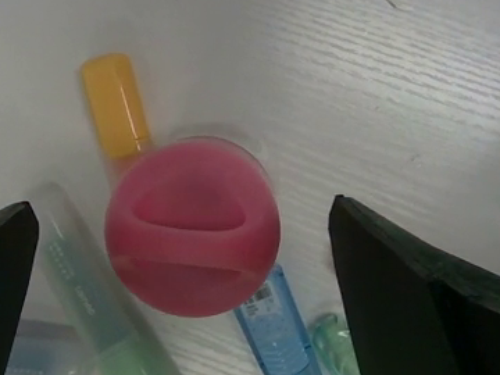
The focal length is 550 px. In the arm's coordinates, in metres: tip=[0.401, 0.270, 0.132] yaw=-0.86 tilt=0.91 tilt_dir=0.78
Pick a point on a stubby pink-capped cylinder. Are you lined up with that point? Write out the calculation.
Stubby pink-capped cylinder: at (193, 234)
Spot straight below the gripper: (182, 212)
Error right in the image ≈ 0.007 m
Error up in the image ≈ -0.002 m
Image right, in the arm's axes = (cos(yaw), sin(yaw)) = (cos(-0.86), sin(-0.86)) = (0.652, -0.758)
Image up, in the arm's axes = (-sin(yaw), cos(yaw)) = (0.758, 0.652)
Move = error right * image right + error up * image up = 0.007 * (0.652, -0.758) + (-0.002) * (0.758, 0.652) = (0.003, -0.007) m
New position = tip + move = (0.401, 0.270) + (0.003, -0.007) = (0.404, 0.263) m
Distance to move = sqrt(0.003^2 + (-0.007)^2) = 0.008 m
Lined up (within 0.02 m)? 0.008 < 0.02, so yes
